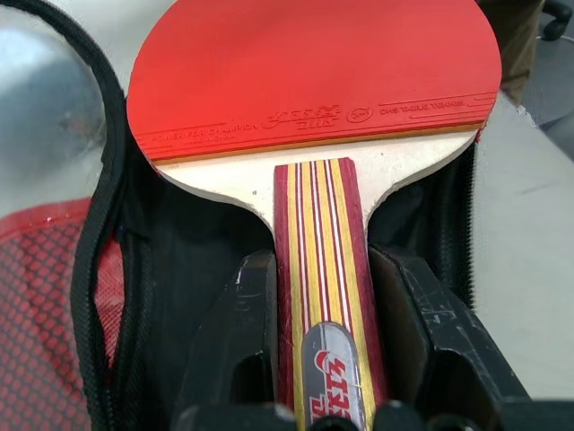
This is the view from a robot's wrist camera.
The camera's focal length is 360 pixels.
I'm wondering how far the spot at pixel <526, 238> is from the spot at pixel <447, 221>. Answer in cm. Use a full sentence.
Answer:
The spot at pixel <526, 238> lies at a distance from the spot at pixel <447, 221> of about 2.9cm.
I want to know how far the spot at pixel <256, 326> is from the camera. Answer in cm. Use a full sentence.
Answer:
The photo places the spot at pixel <256, 326> at a depth of 6.4cm.
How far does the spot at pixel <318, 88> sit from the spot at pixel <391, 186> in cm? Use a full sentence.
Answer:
The spot at pixel <318, 88> lies at a distance from the spot at pixel <391, 186> of about 4.3cm.
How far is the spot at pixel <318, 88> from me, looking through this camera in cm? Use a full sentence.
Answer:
Looking through the camera, the spot at pixel <318, 88> is about 12.1cm away.
